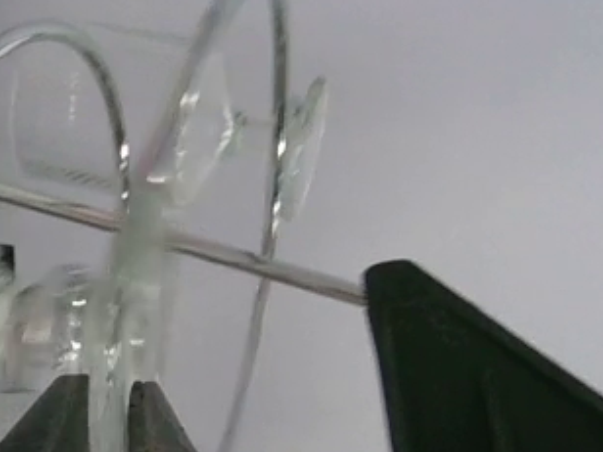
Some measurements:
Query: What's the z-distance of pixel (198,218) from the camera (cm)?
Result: 56.9
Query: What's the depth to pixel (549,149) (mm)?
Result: 506
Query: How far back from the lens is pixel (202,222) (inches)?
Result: 22.4
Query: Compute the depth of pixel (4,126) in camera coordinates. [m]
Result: 0.553
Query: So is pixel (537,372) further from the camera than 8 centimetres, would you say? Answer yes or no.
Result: Yes.
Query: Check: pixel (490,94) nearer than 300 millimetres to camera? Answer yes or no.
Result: No.
